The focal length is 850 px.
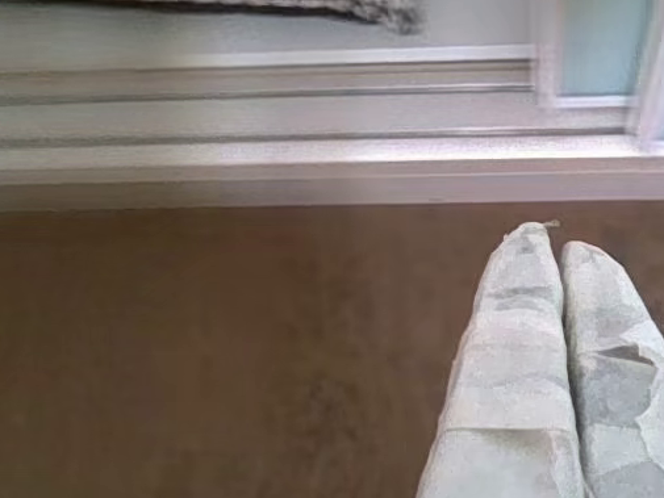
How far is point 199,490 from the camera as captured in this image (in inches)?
28.47

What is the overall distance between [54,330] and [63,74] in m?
0.226

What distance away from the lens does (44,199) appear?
2.693 feet

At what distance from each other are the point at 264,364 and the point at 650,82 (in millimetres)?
394

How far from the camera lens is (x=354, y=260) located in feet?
2.506

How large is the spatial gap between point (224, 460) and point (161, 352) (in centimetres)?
11.3

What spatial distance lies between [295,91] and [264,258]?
0.490ft

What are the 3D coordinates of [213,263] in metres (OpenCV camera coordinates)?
(-0.102, 0.014, 0.790)

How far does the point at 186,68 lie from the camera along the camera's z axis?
30.67 inches

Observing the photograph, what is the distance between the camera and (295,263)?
77.4 centimetres

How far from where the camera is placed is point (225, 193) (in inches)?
30.89

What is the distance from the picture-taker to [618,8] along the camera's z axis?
560mm

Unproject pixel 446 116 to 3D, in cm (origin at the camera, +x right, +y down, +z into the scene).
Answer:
(9.8, -11.0, 71.2)

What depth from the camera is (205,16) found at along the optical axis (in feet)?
2.546

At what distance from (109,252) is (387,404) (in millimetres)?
293

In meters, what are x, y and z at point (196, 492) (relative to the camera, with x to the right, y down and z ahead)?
(-0.110, 0.204, 0.723)

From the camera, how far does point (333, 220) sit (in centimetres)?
78.1

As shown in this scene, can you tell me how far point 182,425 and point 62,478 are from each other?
0.109 metres
